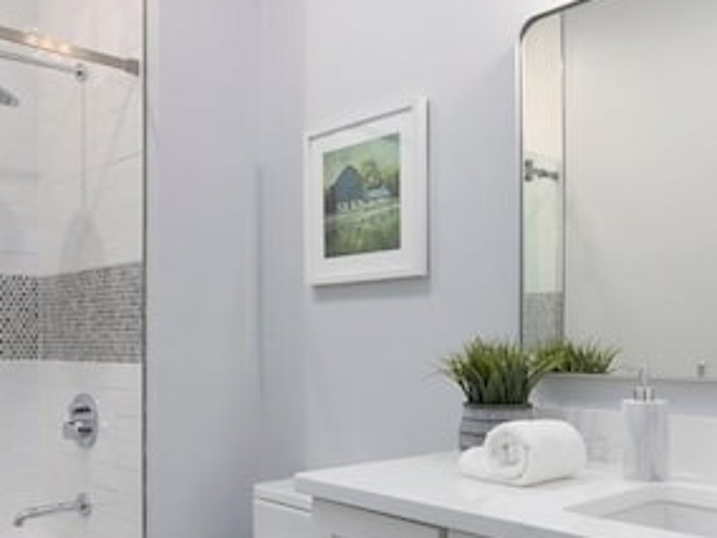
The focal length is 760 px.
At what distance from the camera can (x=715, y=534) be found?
118 cm

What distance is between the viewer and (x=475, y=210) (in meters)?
1.80

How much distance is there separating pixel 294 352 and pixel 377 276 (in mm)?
432

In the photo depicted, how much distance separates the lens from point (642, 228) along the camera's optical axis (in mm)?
1490

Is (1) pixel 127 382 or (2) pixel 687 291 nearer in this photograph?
(2) pixel 687 291

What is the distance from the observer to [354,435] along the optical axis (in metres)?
2.06

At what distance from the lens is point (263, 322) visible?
239cm

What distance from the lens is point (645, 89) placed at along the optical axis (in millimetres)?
1512

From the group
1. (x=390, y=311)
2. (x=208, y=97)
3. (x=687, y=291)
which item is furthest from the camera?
(x=208, y=97)

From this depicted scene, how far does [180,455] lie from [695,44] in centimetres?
164

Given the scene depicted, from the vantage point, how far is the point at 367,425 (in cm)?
202

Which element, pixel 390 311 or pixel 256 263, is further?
pixel 256 263

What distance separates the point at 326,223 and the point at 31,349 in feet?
4.29

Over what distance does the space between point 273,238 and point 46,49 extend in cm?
87

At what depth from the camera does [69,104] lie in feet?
8.71

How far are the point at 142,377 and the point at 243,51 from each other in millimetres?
1059

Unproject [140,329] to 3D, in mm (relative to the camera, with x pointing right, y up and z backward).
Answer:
(-630, -182, -2194)

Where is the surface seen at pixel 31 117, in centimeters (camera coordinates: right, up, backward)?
(-117, 53, -280)

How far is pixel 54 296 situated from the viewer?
8.87ft

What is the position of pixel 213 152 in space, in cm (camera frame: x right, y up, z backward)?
(-44, 34, -236)

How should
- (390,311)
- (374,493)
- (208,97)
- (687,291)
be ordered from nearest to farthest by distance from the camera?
(374,493) < (687,291) < (390,311) < (208,97)

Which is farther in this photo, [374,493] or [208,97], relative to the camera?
[208,97]

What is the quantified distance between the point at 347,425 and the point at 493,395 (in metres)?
0.67
